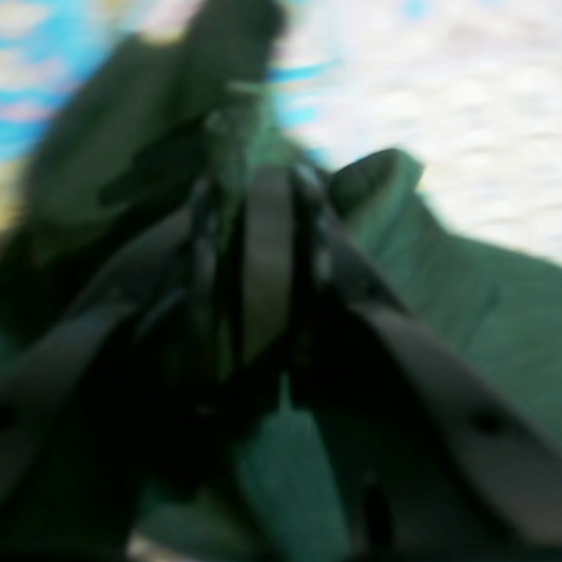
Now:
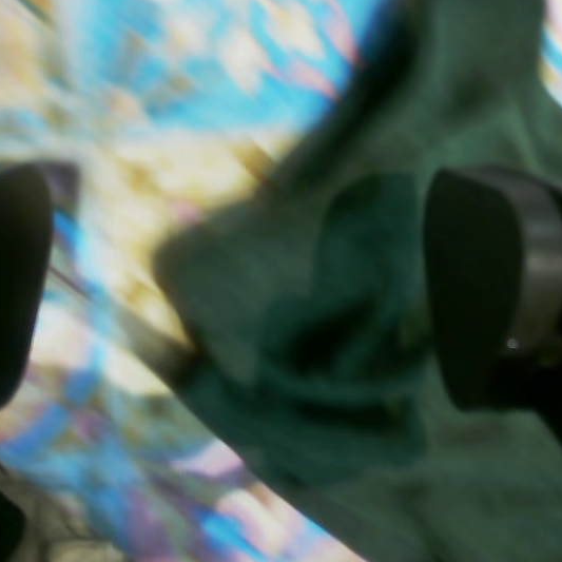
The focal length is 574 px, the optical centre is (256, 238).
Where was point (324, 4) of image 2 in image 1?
[26, 45]
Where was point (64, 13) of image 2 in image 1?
out of view
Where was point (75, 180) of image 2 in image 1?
out of view
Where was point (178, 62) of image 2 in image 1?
out of view
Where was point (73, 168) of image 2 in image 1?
out of view
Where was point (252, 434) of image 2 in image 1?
hidden
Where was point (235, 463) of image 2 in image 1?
hidden
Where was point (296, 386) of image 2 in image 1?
hidden
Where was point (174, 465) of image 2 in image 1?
out of view
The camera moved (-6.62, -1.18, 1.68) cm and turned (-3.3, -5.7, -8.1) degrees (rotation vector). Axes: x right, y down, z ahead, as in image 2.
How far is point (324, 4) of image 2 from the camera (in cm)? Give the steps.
Same point in image 1: (26, 45)
Lens distortion: small
With the camera's turn undone = (26, 45) rotated by (3.3, 5.7, 8.1) degrees = (116, -12)
Parallax in x = 116 - 324 = -208 px
Pixels from centre = 116 - 256 = -140 px
Depth = (focal length · move right - pixels from centre · move ahead) / parallax = (574 · (-6.62) - (-140) · 1.68) / (-208) = (-3799.88 - (-235.2)) / (-208) = -3564.68 / (-208) = 17.1 cm
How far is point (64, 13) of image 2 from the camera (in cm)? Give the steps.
Same point in image 1: out of view, so can't triangulate
Depth ≈ 16.1 cm
